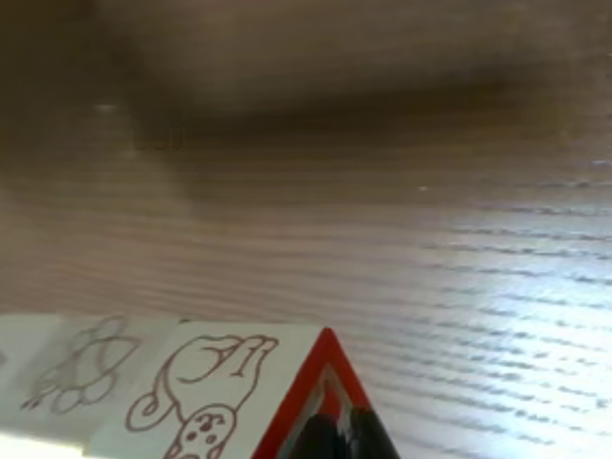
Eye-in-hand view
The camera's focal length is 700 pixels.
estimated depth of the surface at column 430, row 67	16.2 cm
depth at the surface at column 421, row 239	17.4 cm
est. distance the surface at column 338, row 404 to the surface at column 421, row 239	7.7 cm
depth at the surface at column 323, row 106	18.1 cm
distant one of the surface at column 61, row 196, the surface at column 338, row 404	the surface at column 61, row 196
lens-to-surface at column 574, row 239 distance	15.2 cm
